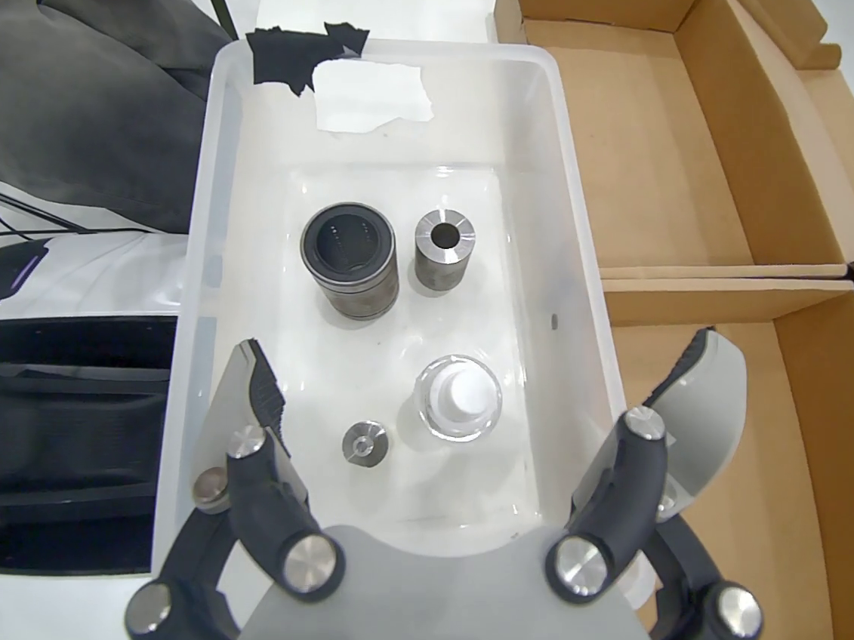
the paper label measured length:
71 millimetres
3D distance between the paper label seen at (372, 93) and the smaller steel sleeve seen at (444, 249):
113 millimetres
the paper label - width:
46 millimetres
depth at the smaller steel sleeve:
224 millimetres
